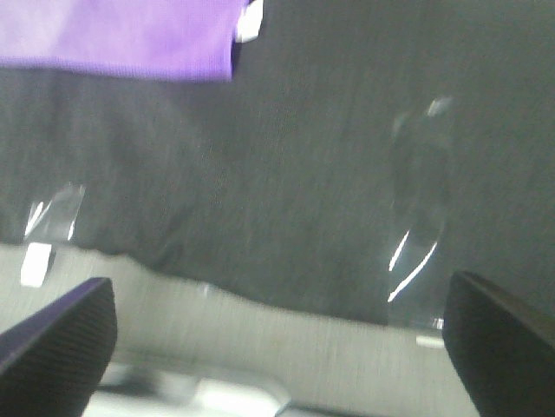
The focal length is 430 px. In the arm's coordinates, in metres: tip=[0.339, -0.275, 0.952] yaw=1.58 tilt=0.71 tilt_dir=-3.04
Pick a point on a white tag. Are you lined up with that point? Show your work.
White tag: at (249, 22)
Going straight down, the gripper lands at: (293, 331)
Error right in the image: about -0.036 m
Error up in the image: about 0.273 m
Image right, in the arm's axes = (cos(yaw), sin(yaw)) = (cos(1.58), sin(1.58)) = (-0.009, 1.000)
Image up, in the arm's axes = (-sin(yaw), cos(yaw)) = (-1.000, -0.009)
Move = error right * image right + error up * image up = -0.036 * (-0.009, 1.000) + 0.273 * (-1.000, -0.009) = (-0.273, -0.038) m
Target = tip + move = (0.339, -0.275) + (-0.273, -0.038) = (0.066, -0.313) m
Distance to move = sqrt((-0.273)^2 + (-0.038)^2) = 0.276 m
Lined up (within 0.02 m)? 0.276 >= 0.02, so no
